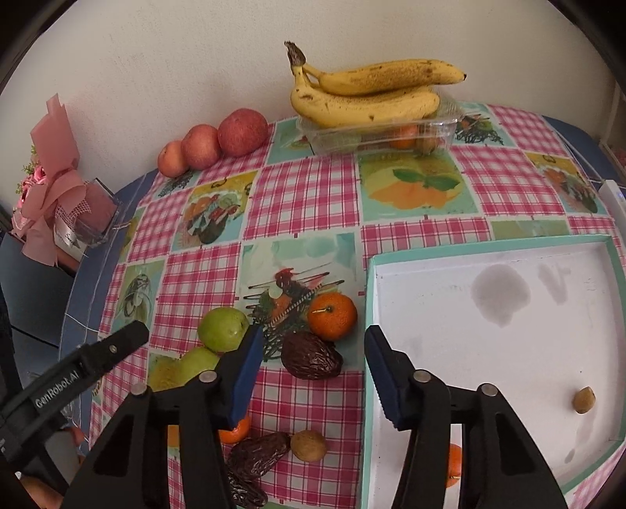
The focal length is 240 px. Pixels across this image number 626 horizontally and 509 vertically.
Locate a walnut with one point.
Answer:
[584,399]

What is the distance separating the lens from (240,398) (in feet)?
0.243

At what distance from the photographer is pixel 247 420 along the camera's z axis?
0.502ft

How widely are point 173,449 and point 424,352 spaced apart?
10.10 inches

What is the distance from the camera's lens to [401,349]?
0.518ft

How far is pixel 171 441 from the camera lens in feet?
0.553

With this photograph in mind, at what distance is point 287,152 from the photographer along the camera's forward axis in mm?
298

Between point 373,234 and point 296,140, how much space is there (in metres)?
0.200

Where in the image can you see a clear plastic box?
(375, 133)

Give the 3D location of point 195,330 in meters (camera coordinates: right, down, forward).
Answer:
(-0.118, 0.062, 0.218)

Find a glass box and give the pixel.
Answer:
[98, 212]

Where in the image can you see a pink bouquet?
(51,184)

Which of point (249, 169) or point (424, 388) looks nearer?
point (424, 388)

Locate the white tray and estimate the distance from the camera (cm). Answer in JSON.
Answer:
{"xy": [430, 313], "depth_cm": 16.1}

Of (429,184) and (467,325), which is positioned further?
(429,184)

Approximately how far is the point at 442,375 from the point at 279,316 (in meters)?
0.139

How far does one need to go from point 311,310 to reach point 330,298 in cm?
1.6

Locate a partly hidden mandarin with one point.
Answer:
(453,464)

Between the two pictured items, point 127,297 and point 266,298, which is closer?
point 266,298

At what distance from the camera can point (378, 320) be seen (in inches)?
6.75

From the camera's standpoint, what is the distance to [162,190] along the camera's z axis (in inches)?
14.34

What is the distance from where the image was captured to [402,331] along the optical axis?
6.42 inches

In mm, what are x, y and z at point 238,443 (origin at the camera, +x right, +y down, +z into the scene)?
(-56, 132, 141)
